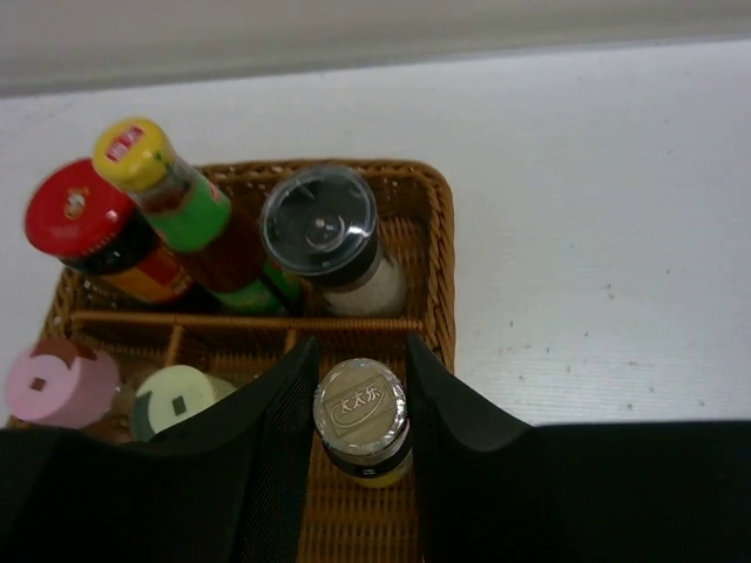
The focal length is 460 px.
- How wide is the condiment bottle @ (209,233), so I know how far to open the claw, in m?
- 0.041 meters
- Measure the straight-line distance from the silver-capped jar @ (358,401) to the condiment bottle @ (209,233). In m, please.
- Around 0.153 meters.
